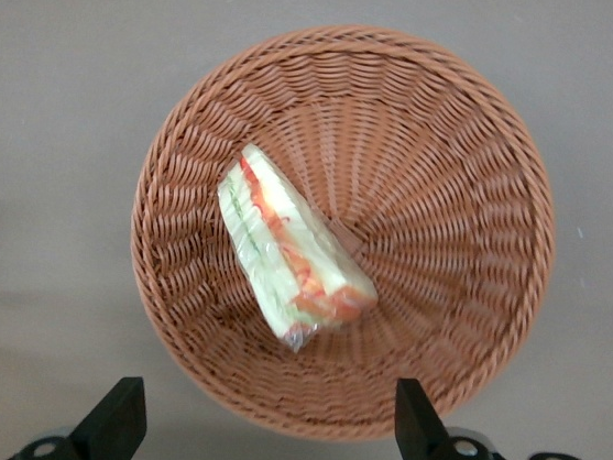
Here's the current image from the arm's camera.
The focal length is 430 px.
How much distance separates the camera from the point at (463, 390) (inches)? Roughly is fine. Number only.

12

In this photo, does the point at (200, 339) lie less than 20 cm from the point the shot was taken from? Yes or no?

No.

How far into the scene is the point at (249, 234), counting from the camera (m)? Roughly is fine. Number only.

0.27

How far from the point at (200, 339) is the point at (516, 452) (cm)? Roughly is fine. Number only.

30

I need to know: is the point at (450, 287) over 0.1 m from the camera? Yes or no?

Yes.

